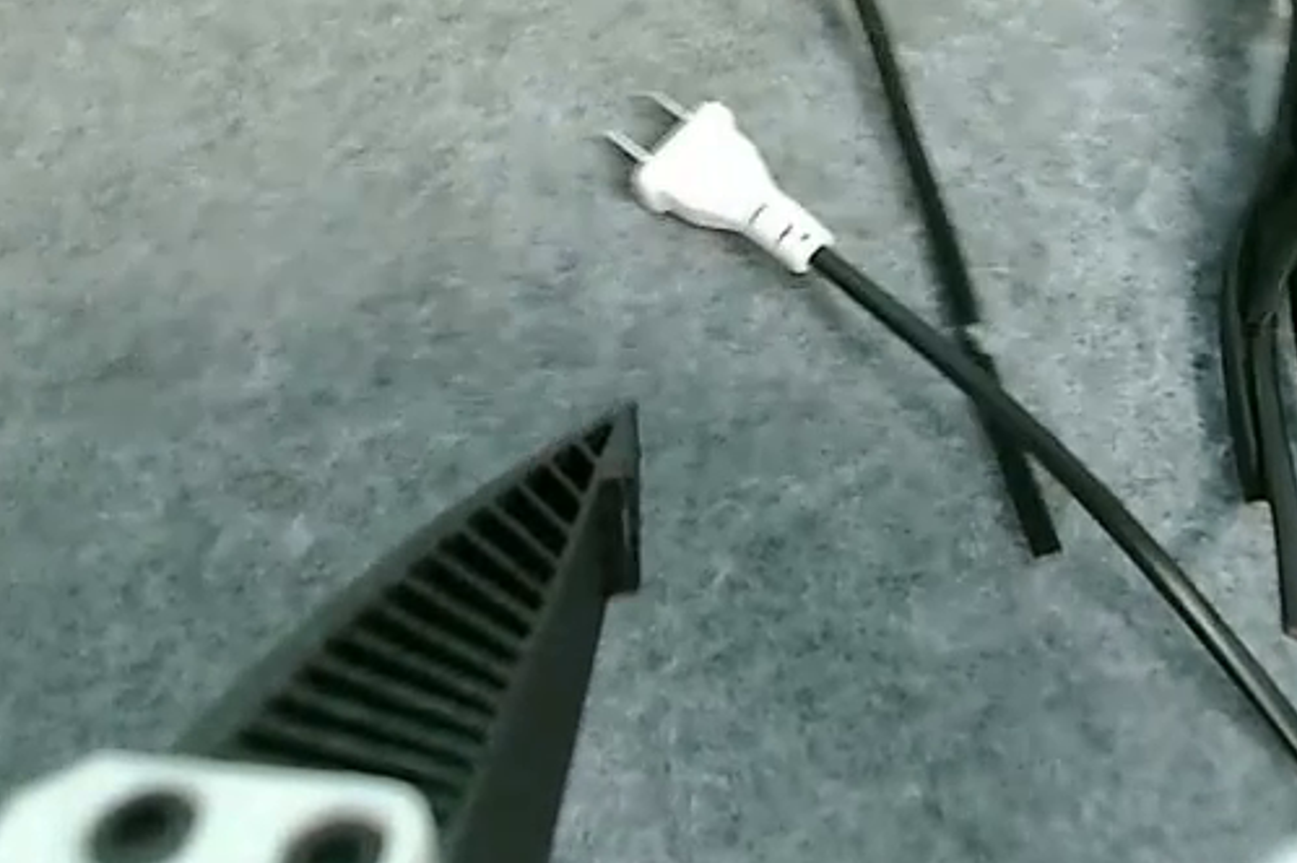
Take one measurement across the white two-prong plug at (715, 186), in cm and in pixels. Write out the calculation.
True size ≈ 3.9 cm
Endpoints: (665, 136), (801, 272)
Size in pixels = √((801 − 665)² + (272 − 136)²) = 192 px
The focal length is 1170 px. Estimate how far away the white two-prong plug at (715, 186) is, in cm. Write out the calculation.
Depth = focal length × true size ÷ size in pixels = 1170 × 3.9 ÷ 192 = 23.8 cm
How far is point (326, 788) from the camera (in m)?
0.07
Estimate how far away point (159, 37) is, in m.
0.28
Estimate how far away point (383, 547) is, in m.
0.22
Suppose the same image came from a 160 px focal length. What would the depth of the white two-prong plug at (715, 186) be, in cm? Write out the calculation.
Depth = focal length × true size ÷ size in pixels = 160 × 3.9 ÷ 192 = 3.2 cm
